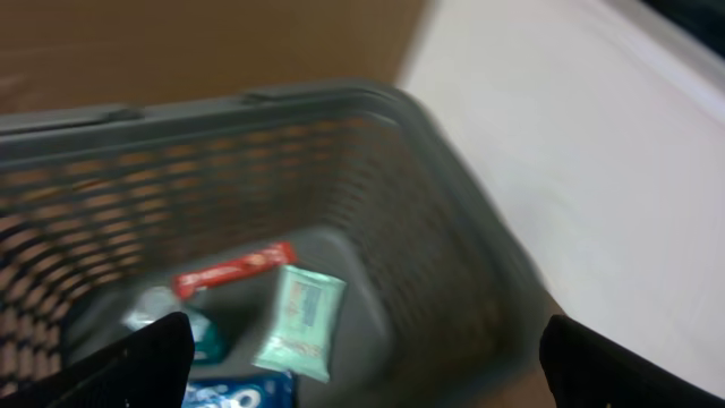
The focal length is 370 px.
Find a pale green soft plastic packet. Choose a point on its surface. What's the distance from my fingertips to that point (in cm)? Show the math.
Where the fingertips would meet: at (361, 335), depth: about 9.5 cm
Pale green soft plastic packet: at (296, 347), depth: about 43.8 cm
Ahead = object depth - fingertip depth = 43.8 - 9.5 = 34.3 cm
Right of the fingertips: about -8.1 cm
Down from the fingertips: about 13.6 cm
Straight-line distance = sqrt(ahead^2 + right^2 + down^2) = sqrt(34.3^2 + (-8.1)^2 + 13.6^2) = 37.8 cm
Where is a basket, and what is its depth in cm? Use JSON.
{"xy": [150, 190], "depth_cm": 35.2}
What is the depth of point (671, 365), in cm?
50.4
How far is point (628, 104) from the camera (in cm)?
45.8
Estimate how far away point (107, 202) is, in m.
0.339
